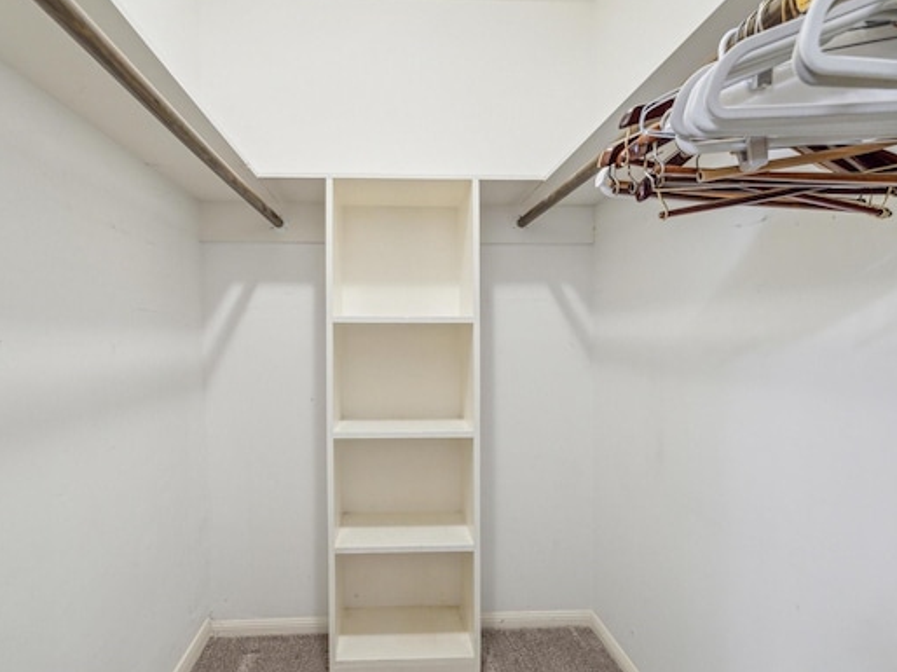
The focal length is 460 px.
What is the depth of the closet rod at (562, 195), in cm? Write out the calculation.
Endpoints: (516, 226), (598, 164)
True span ≈ 31.4 cm
Span in the image = √((598 − 516)² + (226 − 164)²) = 103 px
Distance = focal length × true span ÷ span in the image = 460 × 31.4 ÷ 103 = 140.2 cm
